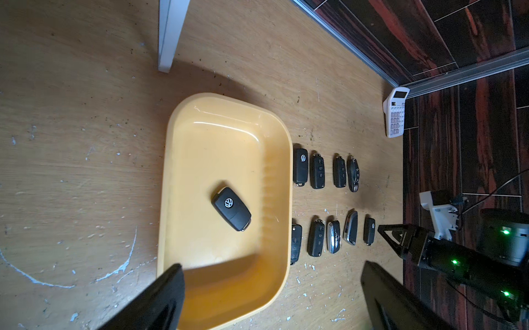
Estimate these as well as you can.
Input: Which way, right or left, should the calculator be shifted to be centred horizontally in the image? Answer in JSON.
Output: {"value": "left"}
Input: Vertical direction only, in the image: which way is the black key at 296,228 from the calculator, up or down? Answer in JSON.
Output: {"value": "down"}
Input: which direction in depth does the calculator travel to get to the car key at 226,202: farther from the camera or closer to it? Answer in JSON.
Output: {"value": "closer"}
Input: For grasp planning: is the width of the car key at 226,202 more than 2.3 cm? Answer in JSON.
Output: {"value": true}
